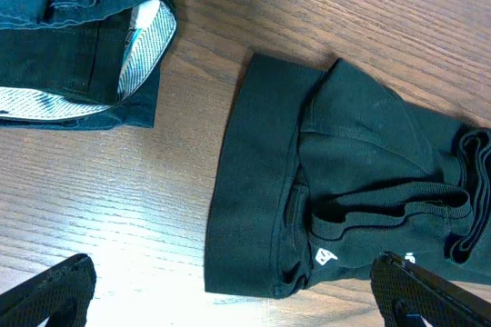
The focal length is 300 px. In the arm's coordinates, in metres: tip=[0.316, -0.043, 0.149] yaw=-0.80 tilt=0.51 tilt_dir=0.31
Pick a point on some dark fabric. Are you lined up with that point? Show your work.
Dark fabric: at (63, 62)
Going straight down, the gripper lands at: (187, 202)
Offset right in the picture ≈ -0.078 m
Offset up in the picture ≈ 0.089 m
Picture right, in the arm's axes = (cos(yaw), sin(yaw)) = (cos(-0.80), sin(-0.80)) = (0.697, -0.717)
Picture up, in the arm's axes = (-sin(yaw), cos(yaw)) = (0.717, 0.697)
Move = offset right × picture right + offset up × picture up = -0.078 × (0.697, -0.717) + 0.089 × (0.717, 0.697) = (0.009, 0.118) m
Goal = tip + move = (0.316, -0.043) + (0.009, 0.118) = (0.325, 0.075) m
Distance to move = √(0.009² + 0.118²) = 0.118 m
Lined up (within 0.02 m)? 0.118 ≥ 0.02, so no
